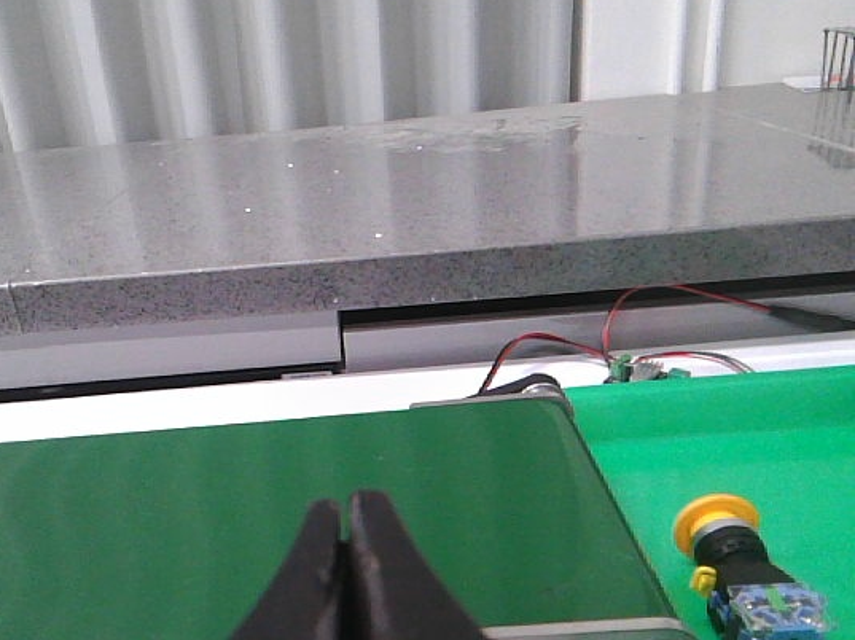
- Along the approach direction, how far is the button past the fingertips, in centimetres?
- The remaining forward travel before the fingers are even with the button is 17.0 cm.
